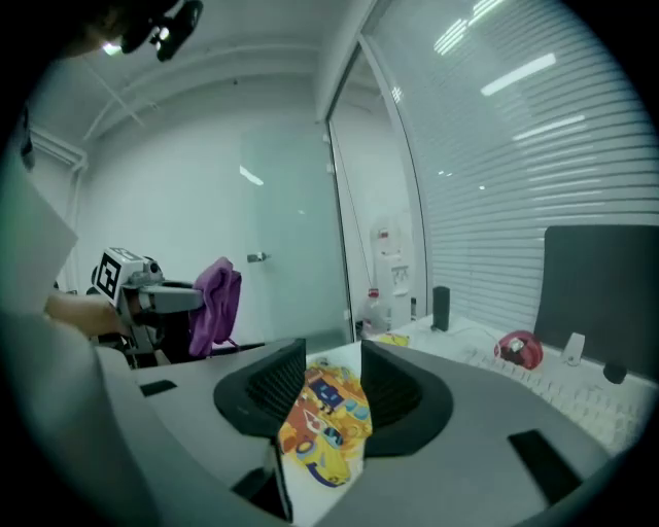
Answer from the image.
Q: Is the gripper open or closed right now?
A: It's open, with a clear gap between the two black fingers.
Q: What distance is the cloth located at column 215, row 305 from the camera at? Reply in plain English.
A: Looking through the camera, the cloth located at column 215, row 305 is about 17.3 cm away.
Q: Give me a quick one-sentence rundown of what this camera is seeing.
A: A fisheye gripper view of a white office desk with a colorful car-patterned item between the black fingers, a monitor and keyboard on the right, and a purple cloth and another device with a marker cube on the left.
